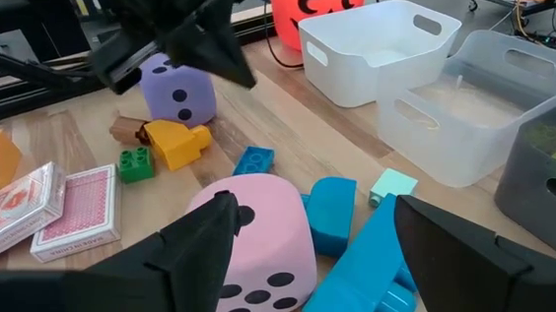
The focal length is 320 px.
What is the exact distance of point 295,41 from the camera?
55.1 centimetres

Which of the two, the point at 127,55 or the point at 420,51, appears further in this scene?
the point at 420,51

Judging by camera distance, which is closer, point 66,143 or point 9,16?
point 66,143

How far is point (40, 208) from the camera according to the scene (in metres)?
0.28

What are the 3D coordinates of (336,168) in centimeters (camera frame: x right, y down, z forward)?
(6.4, 1.4, 35.1)

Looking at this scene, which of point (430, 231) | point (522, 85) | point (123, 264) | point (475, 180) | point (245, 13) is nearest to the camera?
point (123, 264)

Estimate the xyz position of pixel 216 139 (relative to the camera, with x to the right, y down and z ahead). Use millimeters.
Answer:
(-76, -21, 403)

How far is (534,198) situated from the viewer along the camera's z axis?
0.839ft

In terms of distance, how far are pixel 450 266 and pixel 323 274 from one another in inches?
7.86

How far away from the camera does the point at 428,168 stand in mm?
331

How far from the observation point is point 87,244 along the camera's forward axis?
289mm

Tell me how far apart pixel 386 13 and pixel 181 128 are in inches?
14.60

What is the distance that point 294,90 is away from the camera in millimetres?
479

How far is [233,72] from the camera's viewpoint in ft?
0.94

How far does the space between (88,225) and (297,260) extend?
20.1cm

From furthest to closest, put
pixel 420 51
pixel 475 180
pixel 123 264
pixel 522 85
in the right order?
1. pixel 420 51
2. pixel 522 85
3. pixel 475 180
4. pixel 123 264

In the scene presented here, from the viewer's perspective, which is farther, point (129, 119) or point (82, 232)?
point (129, 119)

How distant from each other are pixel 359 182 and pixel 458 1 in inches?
137.00

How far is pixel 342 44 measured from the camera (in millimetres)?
510

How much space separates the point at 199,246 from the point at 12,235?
29.6cm

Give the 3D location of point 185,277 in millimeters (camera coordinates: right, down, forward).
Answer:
(-19, 26, 69)

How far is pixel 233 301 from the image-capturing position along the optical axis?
208 mm
